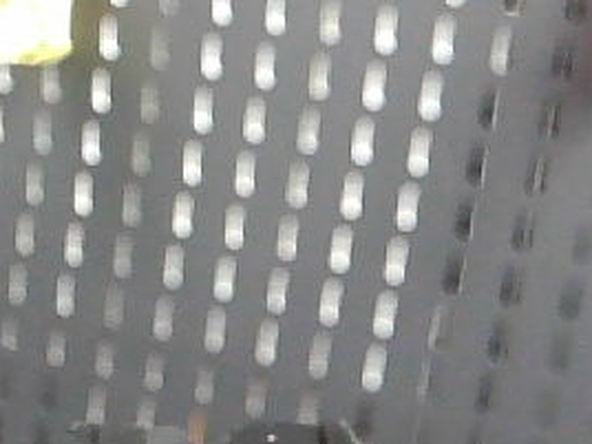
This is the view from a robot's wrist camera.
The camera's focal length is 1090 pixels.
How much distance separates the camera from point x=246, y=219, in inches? Along the camera's viewing axis, point x=246, y=219 is 12.7 in out.
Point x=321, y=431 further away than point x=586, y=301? No.
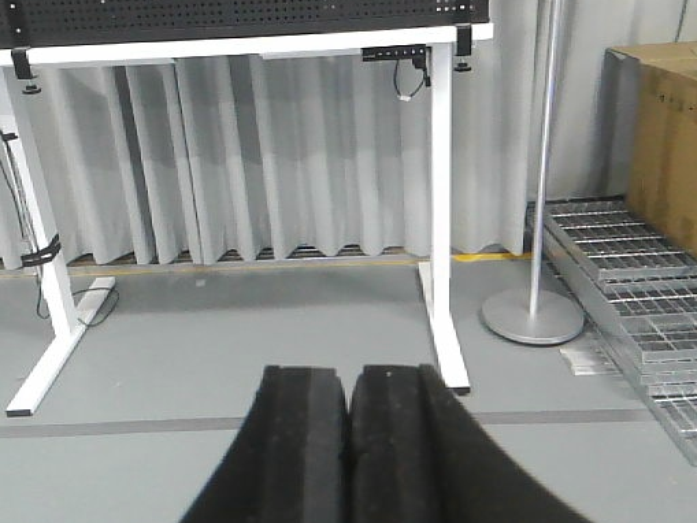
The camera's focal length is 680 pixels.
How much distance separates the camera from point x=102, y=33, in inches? Along the camera's viewing axis, point x=102, y=33 is 52.5 in out.
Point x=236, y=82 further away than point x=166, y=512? Yes.
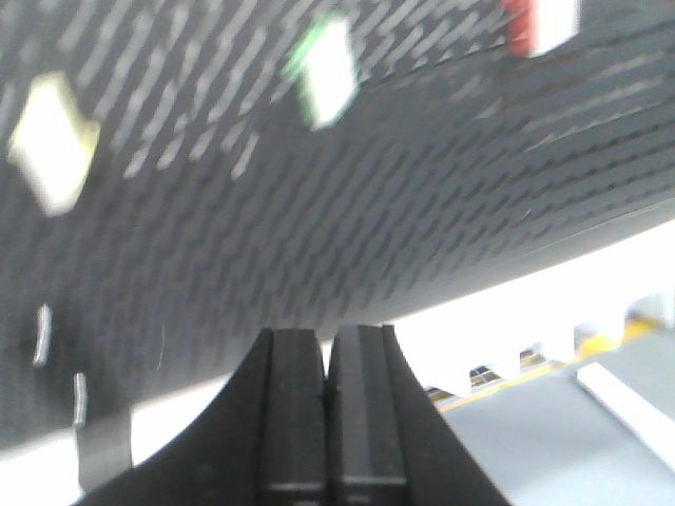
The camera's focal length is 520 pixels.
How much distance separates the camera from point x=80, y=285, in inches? Along the camera's viewing axis, point x=80, y=285 is 10.6 in out.
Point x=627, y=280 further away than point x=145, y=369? Yes.
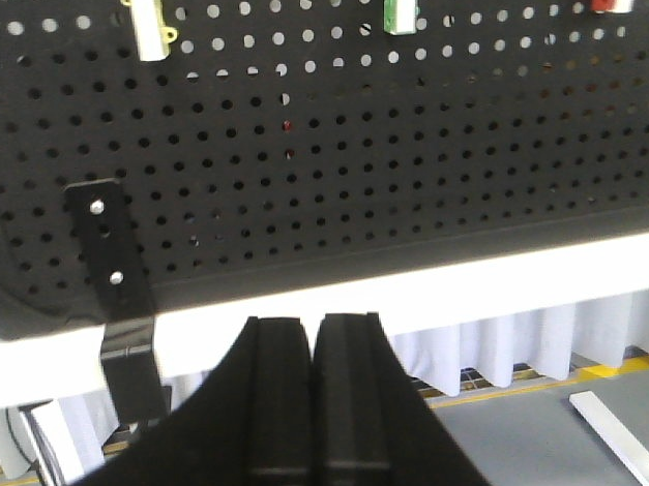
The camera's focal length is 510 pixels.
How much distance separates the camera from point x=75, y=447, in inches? Along the camera's viewing axis, point x=75, y=447 is 25.8 in out.
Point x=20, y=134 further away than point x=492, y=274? No.
